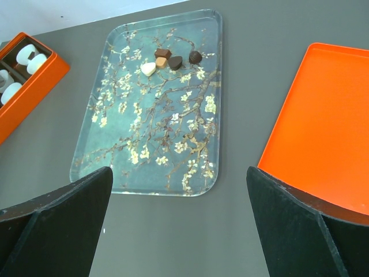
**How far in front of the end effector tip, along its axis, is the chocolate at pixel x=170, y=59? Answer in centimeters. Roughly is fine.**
Approximately 38 centimeters

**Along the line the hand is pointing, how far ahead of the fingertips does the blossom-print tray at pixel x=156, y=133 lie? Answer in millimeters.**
Approximately 227 millimeters

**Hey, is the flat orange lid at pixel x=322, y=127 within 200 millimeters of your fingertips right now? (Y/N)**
N

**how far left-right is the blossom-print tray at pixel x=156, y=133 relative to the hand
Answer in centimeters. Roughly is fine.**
5 centimeters left

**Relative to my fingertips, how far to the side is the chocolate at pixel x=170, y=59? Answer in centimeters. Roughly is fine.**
3 centimeters left

